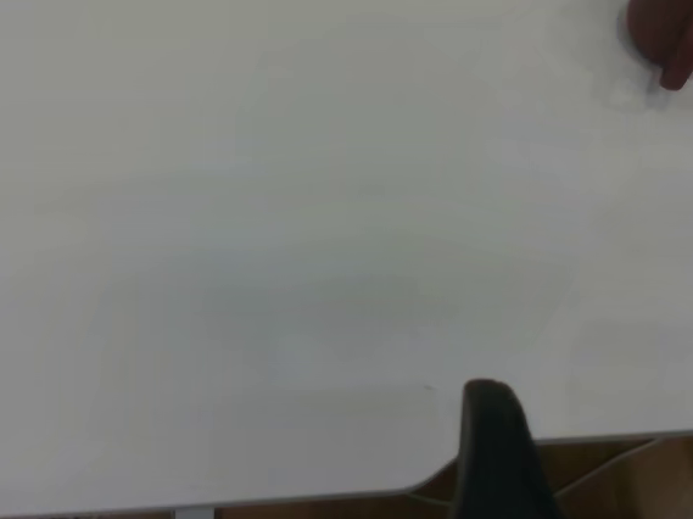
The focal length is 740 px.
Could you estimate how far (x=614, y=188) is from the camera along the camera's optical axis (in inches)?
20.68

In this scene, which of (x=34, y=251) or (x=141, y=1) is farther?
(x=141, y=1)

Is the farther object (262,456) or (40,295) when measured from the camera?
(40,295)

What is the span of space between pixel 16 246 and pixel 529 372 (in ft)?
1.15

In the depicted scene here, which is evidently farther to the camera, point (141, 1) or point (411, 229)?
point (141, 1)

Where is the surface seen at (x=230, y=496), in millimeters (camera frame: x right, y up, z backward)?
(-68, -139, -440)

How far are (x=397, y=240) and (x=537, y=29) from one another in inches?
8.60

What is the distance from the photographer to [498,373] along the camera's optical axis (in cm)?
46.7

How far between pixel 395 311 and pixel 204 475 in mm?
155

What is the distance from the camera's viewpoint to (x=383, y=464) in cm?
44.5

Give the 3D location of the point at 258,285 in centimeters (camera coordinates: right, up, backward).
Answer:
(-5.8, -1.7, -49.6)

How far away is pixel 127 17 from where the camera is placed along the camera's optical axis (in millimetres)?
599

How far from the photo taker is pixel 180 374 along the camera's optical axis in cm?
47.0

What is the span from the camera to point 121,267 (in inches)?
19.80

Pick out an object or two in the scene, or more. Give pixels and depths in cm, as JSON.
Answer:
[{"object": "red cup", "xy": [681, 16], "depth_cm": 51.9}]

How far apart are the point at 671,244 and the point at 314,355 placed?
0.826 ft

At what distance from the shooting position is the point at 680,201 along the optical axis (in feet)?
1.71

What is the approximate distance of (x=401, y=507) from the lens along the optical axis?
3.771 ft
